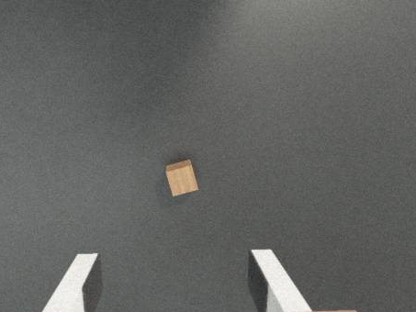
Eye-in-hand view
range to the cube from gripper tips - 17 centimetres
